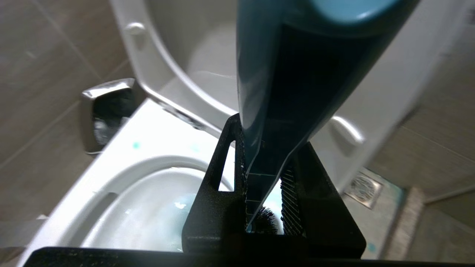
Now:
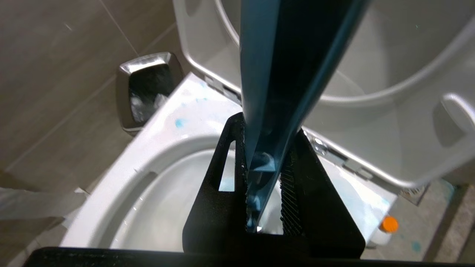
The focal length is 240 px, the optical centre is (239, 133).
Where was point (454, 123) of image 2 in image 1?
[346, 138]
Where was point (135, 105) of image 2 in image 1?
[99, 129]
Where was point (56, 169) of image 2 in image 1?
[16, 196]
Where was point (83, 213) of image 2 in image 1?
[40, 238]
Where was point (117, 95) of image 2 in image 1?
[81, 119]
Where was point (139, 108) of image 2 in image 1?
[103, 131]
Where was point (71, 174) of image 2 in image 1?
[34, 201]
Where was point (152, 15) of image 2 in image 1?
[116, 42]
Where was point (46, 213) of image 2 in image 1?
[4, 244]
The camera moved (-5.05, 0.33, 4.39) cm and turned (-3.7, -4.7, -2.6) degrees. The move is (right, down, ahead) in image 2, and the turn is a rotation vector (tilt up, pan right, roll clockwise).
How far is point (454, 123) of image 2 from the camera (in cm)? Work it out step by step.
Match in image 1: (346, 138)
Lens distortion: small
Without the rotation = (346, 138) rotated by (3.7, 4.7, 2.6) degrees = (371, 128)
Shift in x = 371 − 454 = -83 px
Pixels from centre = 371 − 239 = 132 px
Depth = (focal length × move right − pixels from centre × move ahead) / shift = (240 × (-5.05) − 132 × 4.39) / (-83) = (-1212 − 579.48) / (-83) = -1791.48 / (-83) = 21.6 cm
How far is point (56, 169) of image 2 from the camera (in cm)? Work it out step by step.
Match in image 1: (16, 196)
Lens distortion: small
Without the rotation = (16, 196) rotated by (3.7, 4.7, 2.6) degrees = (51, 167)
Shift in x = 51 − 56 = -5 px, too small to triangulate
Estimated depth ≈ 70.3 cm
